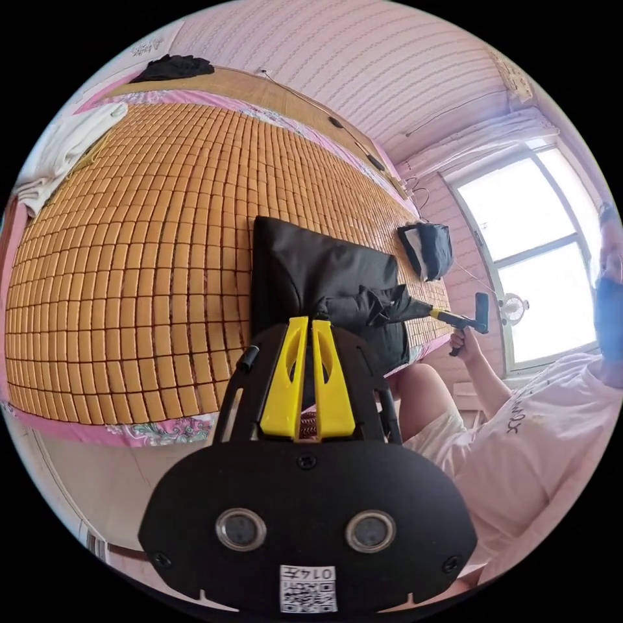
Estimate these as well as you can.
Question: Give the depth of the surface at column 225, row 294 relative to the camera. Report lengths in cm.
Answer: 28.5

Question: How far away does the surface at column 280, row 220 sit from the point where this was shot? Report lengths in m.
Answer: 0.366

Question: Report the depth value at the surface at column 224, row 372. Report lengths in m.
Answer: 0.255

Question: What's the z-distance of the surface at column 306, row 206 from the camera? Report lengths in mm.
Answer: 471

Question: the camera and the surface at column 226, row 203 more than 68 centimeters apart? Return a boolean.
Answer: false

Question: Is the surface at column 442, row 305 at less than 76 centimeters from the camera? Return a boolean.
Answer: false

